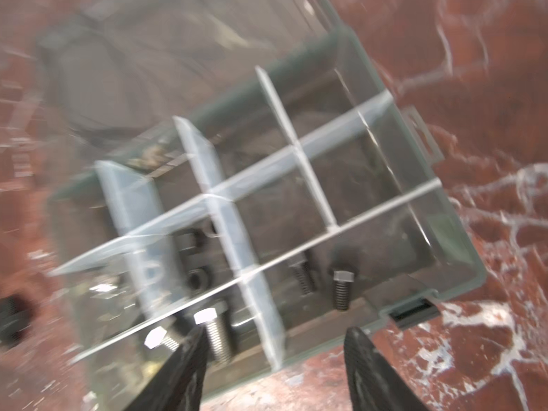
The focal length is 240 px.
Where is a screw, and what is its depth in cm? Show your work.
Pixel: (210, 317)
Opposite edges: (207, 307), (232, 354)
Size in pixels = sqrt((232 - 207)**2 + (354 - 307)**2) = 53 px
Physical size ~ 4.7 cm
Depth = focal length * physical size / size in pixels = 240 * 4.7 / 53 = 21.3 cm
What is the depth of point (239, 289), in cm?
21.9
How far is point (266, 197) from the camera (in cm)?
22.4
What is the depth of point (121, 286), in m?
0.22
